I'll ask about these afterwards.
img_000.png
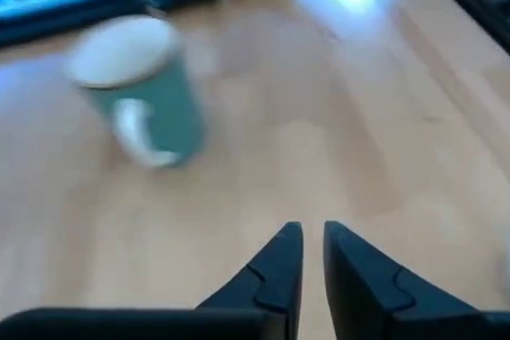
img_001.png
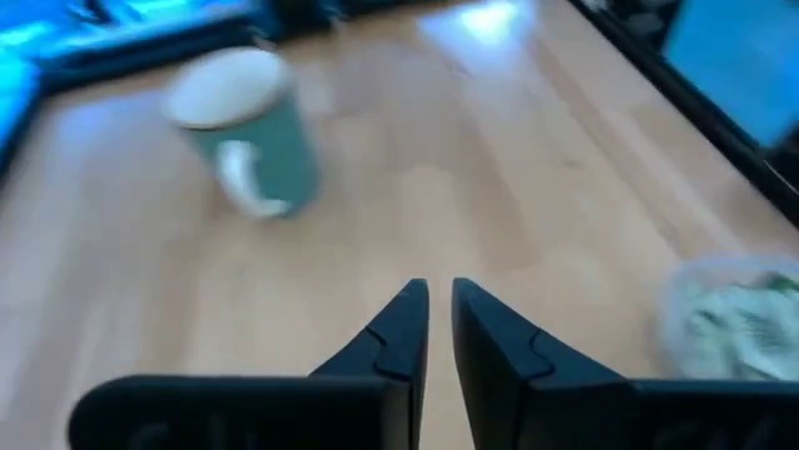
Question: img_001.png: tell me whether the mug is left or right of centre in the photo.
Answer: left

